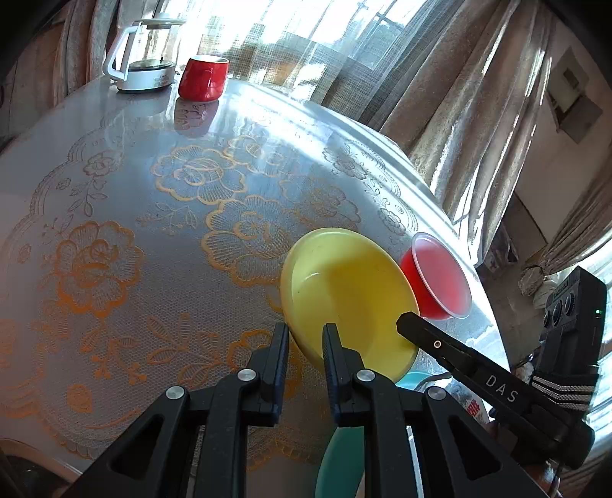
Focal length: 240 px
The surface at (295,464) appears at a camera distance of 4.9 inches.
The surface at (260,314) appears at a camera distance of 7.1 inches.
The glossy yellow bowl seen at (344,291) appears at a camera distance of 7.4 inches.
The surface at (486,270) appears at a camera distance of 61.5 inches.
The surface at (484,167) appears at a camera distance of 30.6 inches.
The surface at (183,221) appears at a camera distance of 7.5 inches.
